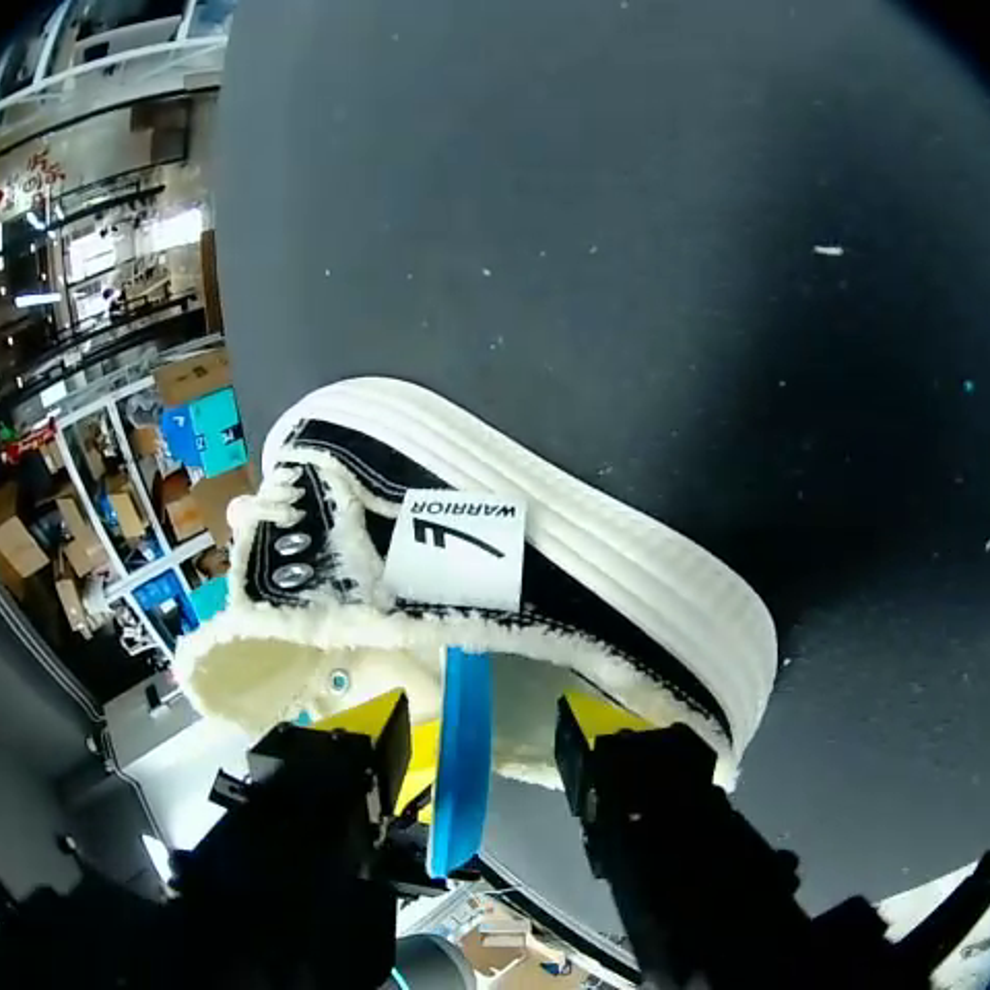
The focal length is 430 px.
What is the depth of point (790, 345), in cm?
7.2
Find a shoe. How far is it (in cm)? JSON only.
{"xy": [634, 613], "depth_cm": 9.9}
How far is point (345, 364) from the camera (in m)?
0.213
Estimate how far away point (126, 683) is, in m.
3.138
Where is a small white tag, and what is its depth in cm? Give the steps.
Location: (458, 541)
Edges: (391, 542), (522, 553)
Size in pixels = sqrt((522 - 391)^2 + (553 - 542)^2) = 131 px
Real size: about 3.5 cm
Distance = focal length * real size / size in pixels = 430 * 3.5 / 131 = 11.5 cm
